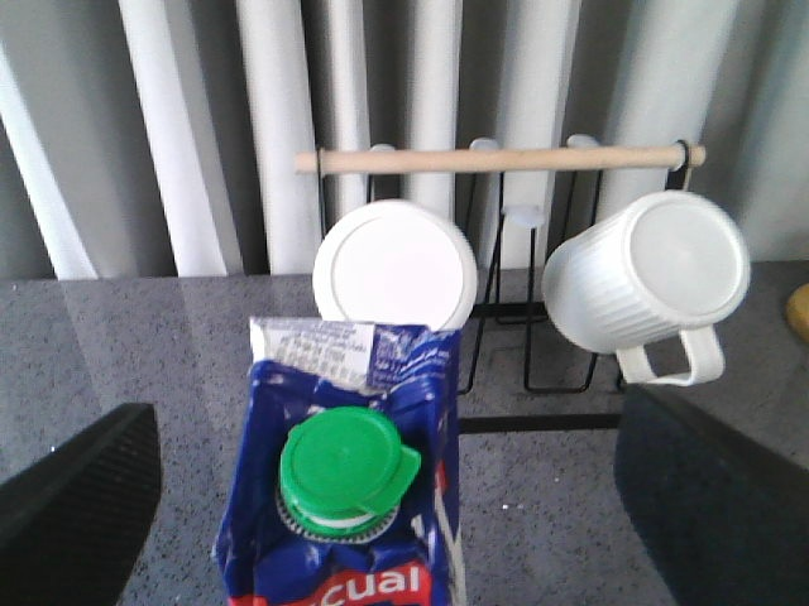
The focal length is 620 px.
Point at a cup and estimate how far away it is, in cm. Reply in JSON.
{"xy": [659, 272], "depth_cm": 32.2}
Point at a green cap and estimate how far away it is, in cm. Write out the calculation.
Pixel: (349, 470)
Endpoints: (292, 514), (394, 425)
Apparent size = √((394 - 292)² + (514 - 425)²) = 135 px
Physical size ≈ 3.2 cm
Depth = focal length × physical size / apparent size = 620 × 3.2 / 135 = 14.7 cm
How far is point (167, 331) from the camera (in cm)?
49.8
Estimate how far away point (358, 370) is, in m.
0.18
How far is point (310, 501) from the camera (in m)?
0.14
